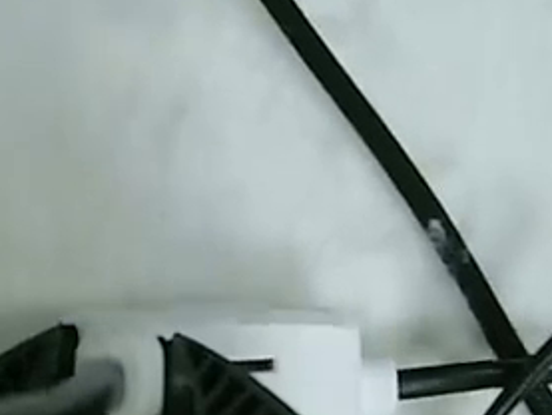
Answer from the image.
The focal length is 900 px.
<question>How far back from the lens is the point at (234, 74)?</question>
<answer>174 mm</answer>
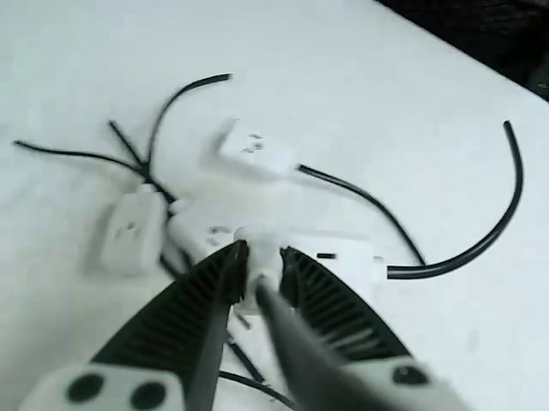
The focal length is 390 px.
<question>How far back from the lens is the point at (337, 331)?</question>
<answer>93 mm</answer>
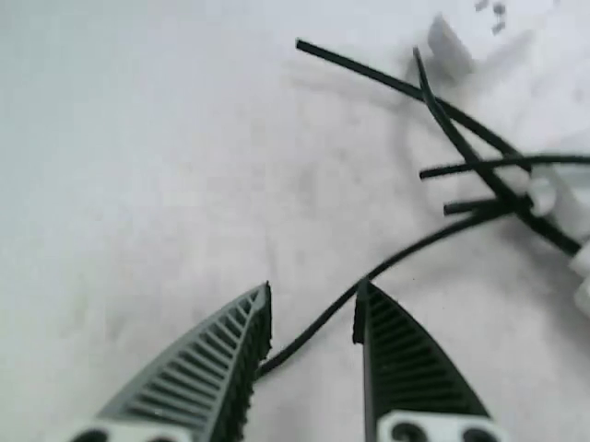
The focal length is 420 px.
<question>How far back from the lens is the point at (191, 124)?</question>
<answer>246 mm</answer>
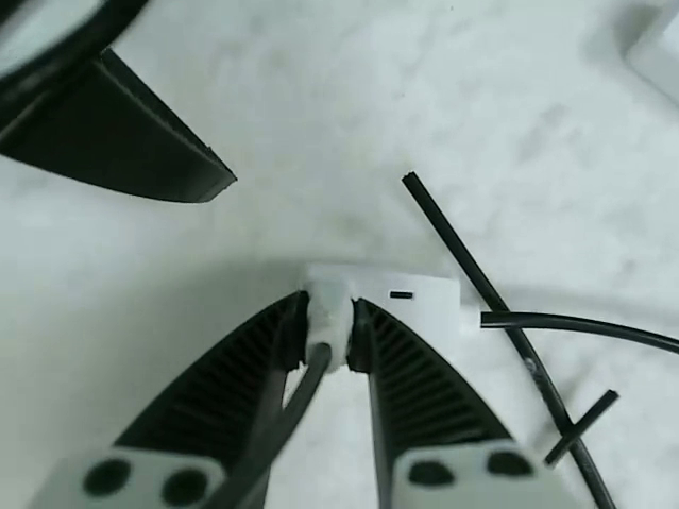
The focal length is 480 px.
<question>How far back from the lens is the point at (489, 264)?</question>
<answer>155 mm</answer>
